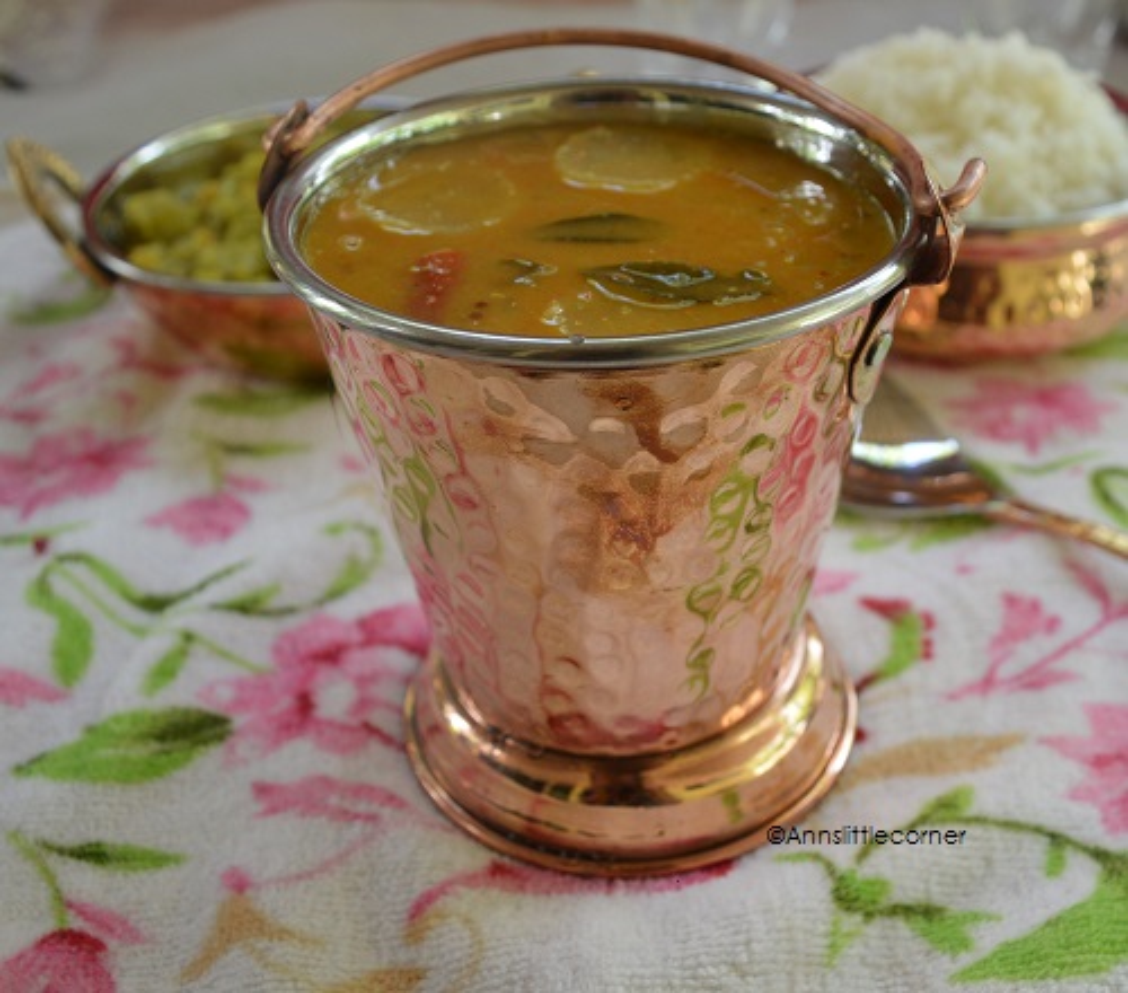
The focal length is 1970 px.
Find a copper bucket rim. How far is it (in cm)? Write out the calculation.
Position in the image: (605, 353)
Edges: (260, 197), (957, 217)
Size in pixels = √((957 − 260)² + (217 − 197)²) = 697 px
Actual size ≈ 10.9 cm
Depth = focal length × actual size / size in pixels = 1970 × 10.9 / 697 = 30.8 cm
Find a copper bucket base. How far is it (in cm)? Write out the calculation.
Position in the image: (637, 788)
Edges: (429, 793), (844, 757)
Size in pixels = √((844 − 429)² + (793 − 757)²) = 417 px
Actual size ≈ 7.6 cm
Depth = focal length × actual size / size in pixels = 1970 × 7.6 / 417 = 35.9 cm
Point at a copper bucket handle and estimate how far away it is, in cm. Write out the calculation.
Position in the image: (720, 55)
Edges: (301, 102), (984, 170)
Size in pixels = √((984 − 301)² + (170 − 102)²) = 686 px
Actual size ≈ 11.6 cm
Depth = focal length × actual size / size in pixels = 1970 × 11.6 / 686 = 33.3 cm
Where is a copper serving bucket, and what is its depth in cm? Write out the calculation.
Position in the image: (621, 497)
Edges: (601, 30), (628, 870)
Size in pixels = √((628 − 601)² + (870 − 30)²) = 840 px
Actual size ≈ 14.1 cm
Depth = focal length × actual size / size in pixels = 1970 × 14.1 / 840 = 33.1 cm
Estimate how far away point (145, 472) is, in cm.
45.1
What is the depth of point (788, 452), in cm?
31.9
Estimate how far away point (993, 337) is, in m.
0.46
